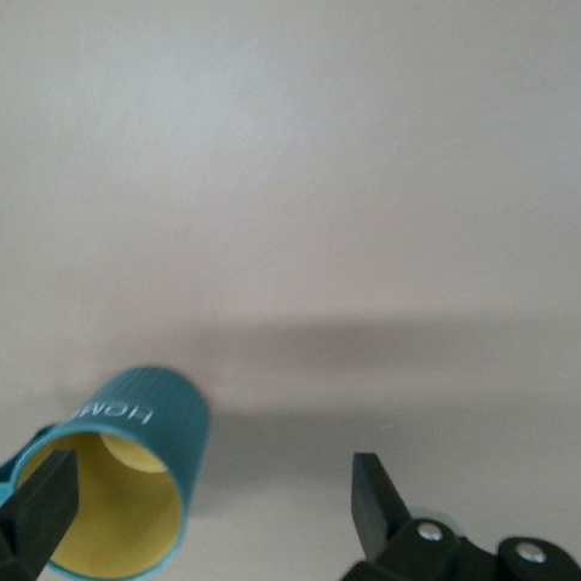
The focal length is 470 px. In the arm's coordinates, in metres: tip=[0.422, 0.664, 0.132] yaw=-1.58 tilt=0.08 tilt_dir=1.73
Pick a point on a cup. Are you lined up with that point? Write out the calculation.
Cup: pixel (142, 423)
Going straight down, the gripper lands at: (250, 356)
Offset right in the image: about -0.048 m
Offset up in the image: about -0.012 m
Image right, in the arm's axes = (cos(yaw), sin(yaw)) = (cos(-1.58), sin(-1.58)) = (-0.009, -1.000)
Image up, in the arm's axes = (-sin(yaw), cos(yaw)) = (1.000, -0.009)
Move = offset right * image right + offset up * image up = -0.048 * (-0.009, -1.000) + (-0.012) * (1.000, -0.009) = (-0.012, 0.048) m
Goal = tip + move = (0.422, 0.664) + (-0.012, 0.048) = (0.410, 0.712) m
Distance to move = sqrt((-0.012)^2 + 0.048^2) = 0.049 m
Lined up (within 0.02 m)? 0.049 >= 0.02, so no
